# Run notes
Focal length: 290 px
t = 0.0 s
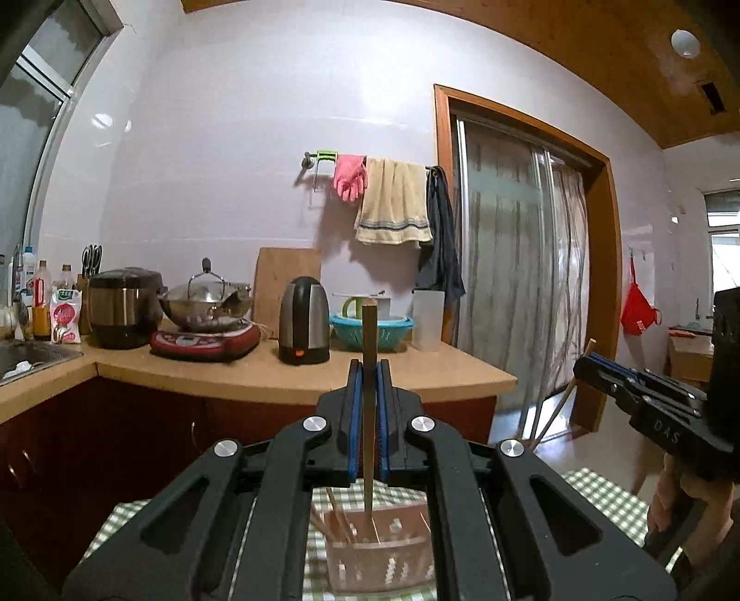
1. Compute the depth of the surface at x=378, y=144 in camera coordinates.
115.0 cm.
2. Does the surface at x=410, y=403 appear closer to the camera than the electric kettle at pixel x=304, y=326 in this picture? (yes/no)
Yes.
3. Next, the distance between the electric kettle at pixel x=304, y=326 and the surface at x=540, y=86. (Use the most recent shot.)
216.8 cm.
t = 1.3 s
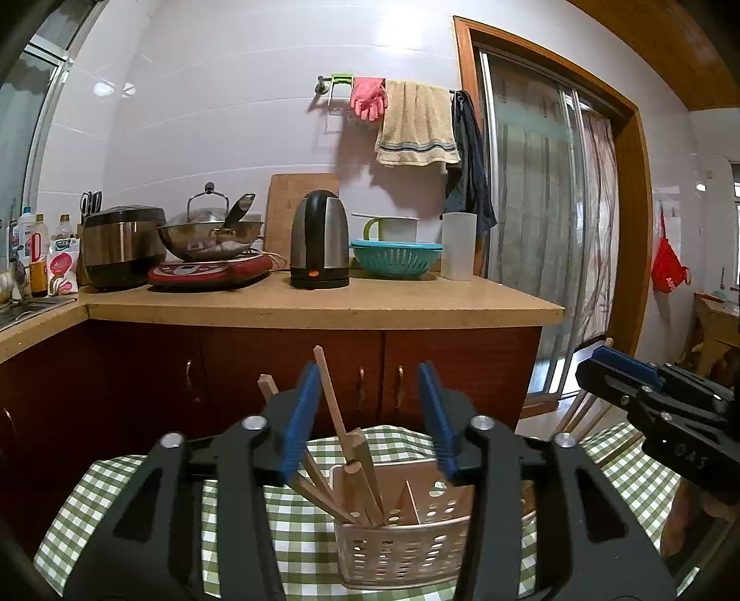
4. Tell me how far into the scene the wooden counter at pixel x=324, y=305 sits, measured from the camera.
50.8 cm.
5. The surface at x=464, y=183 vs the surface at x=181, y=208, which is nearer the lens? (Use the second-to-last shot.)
The surface at x=181, y=208.
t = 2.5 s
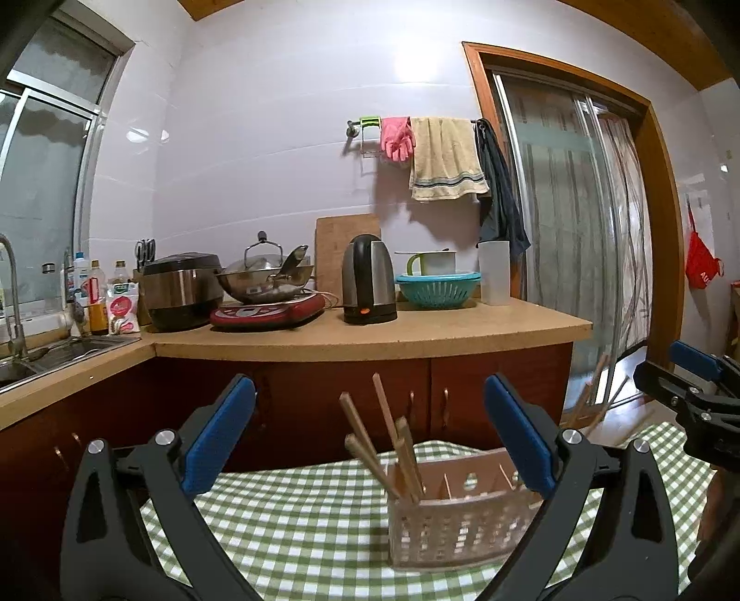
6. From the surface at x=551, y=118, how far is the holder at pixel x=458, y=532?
194.1 cm.
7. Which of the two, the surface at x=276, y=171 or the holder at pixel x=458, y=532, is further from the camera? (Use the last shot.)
The surface at x=276, y=171.
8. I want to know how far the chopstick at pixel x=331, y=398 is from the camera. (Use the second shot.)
19.3 cm.
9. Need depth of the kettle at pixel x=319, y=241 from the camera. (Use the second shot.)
61.9 cm.
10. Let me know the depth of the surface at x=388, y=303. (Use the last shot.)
75.4 cm.
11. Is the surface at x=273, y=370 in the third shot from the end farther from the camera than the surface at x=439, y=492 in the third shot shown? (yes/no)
Yes.
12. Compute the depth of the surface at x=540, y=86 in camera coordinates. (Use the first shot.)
131.0 cm.
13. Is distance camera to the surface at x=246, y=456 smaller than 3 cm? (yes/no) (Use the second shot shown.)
No.
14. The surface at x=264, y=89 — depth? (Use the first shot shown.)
104.7 cm.
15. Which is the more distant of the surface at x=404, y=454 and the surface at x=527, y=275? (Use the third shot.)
The surface at x=527, y=275.
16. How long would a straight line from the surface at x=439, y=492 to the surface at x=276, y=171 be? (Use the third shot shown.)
124.0 cm.
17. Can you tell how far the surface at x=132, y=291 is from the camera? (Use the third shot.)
76.8 cm.
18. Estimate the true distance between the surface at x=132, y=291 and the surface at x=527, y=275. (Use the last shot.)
163.1 cm.
